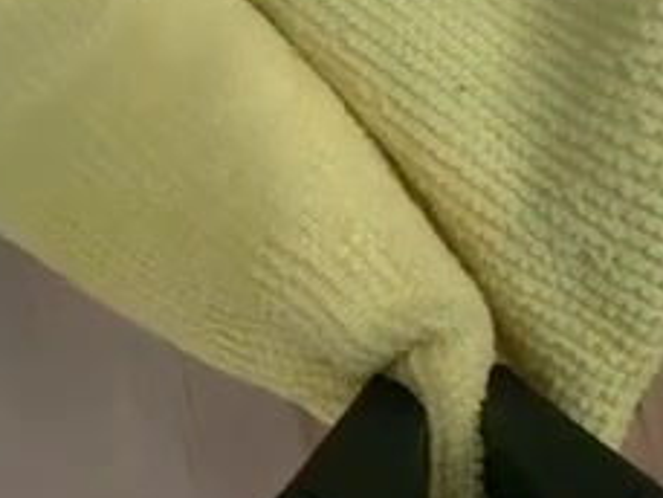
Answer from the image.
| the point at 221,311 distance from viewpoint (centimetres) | 11.7 |
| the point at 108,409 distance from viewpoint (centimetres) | 15.0 |
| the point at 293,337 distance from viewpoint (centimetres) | 11.1 |
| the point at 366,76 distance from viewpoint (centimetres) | 11.7 |
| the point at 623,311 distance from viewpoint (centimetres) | 10.1 |
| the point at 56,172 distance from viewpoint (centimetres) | 13.0 |
